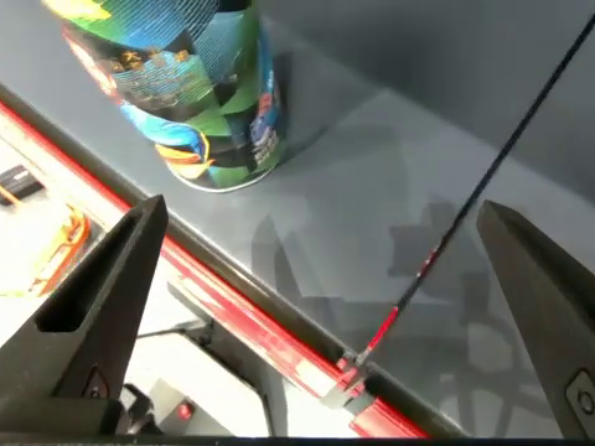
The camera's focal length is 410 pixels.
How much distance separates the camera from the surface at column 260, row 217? I'd say 20.6 cm.
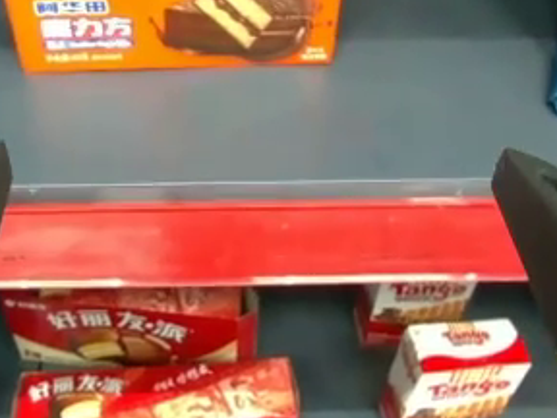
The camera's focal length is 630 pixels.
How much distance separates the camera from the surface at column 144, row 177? I'd say 29.1 cm.
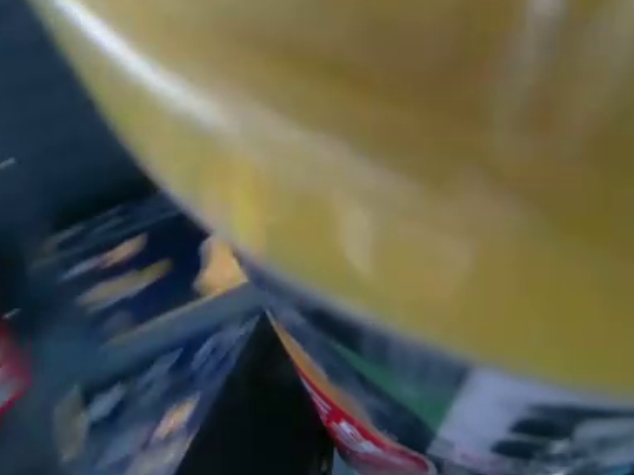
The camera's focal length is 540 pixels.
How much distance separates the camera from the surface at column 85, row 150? I'd say 40.9 cm.
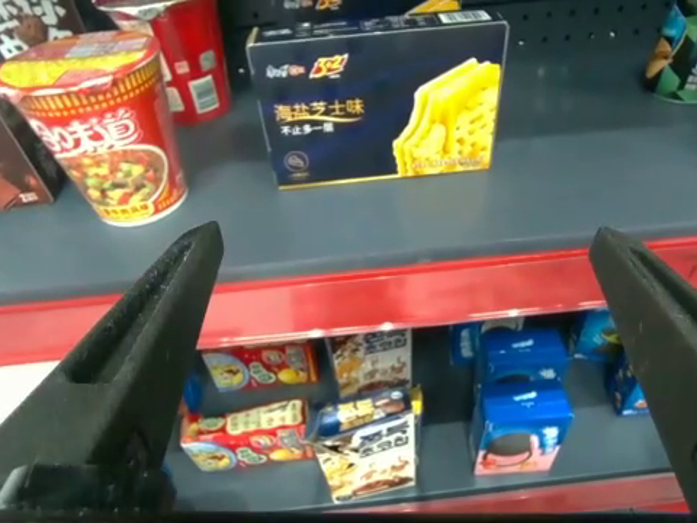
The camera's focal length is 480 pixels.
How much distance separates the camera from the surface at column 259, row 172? I'd say 36.5 cm.
